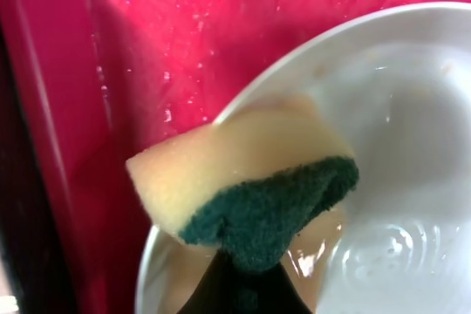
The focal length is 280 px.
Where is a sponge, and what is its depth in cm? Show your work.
Pixel: (241, 179)
Edges: (224, 122), (280, 258)
Size in pixels = sqrt((280 - 224)**2 + (258 - 122)**2) = 147 px
True size ~ 4.0 cm
Distance = focal length * true size / size in pixels = 280 * 4.0 / 147 = 7.6 cm
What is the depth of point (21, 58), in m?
0.062
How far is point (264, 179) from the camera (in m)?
0.072
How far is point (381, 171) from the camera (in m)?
0.103
